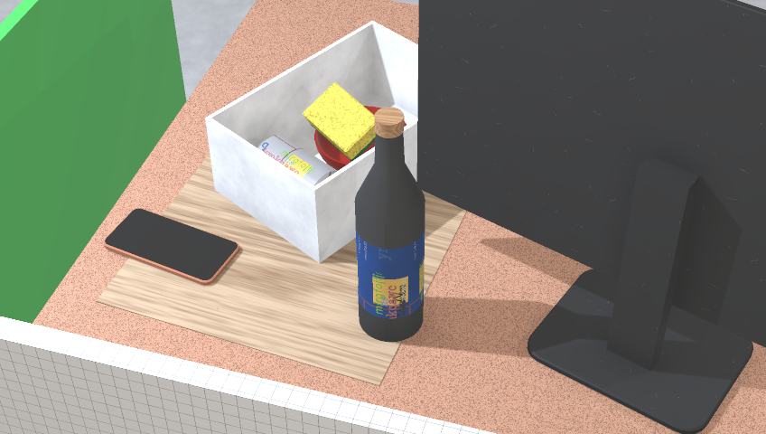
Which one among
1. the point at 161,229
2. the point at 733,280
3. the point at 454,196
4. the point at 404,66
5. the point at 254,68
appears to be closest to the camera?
the point at 733,280

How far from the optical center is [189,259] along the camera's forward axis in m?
1.502

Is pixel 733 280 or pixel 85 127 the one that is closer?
pixel 733 280

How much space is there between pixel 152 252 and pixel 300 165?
0.705 feet

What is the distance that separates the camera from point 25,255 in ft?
5.835

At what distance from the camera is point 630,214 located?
124.4cm

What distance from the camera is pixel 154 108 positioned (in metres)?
2.111

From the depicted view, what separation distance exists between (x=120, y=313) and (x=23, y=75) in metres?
0.426

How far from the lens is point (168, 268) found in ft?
4.891

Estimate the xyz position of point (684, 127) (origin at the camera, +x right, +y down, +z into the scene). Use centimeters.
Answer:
(29.0, -8.7, 117.3)

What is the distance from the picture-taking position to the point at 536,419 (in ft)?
4.353

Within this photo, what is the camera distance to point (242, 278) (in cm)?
148.8

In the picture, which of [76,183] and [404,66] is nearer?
[404,66]

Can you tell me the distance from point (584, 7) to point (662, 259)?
27.7 cm

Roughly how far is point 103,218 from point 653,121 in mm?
1090

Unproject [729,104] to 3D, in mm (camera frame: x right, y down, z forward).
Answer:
(321, -104, 1127)

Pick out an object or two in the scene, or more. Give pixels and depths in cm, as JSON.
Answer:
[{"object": "monitor", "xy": [614, 178], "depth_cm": 126.5}, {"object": "phone", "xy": [172, 246], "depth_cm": 151.8}]

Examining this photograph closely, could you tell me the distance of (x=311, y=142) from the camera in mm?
1675
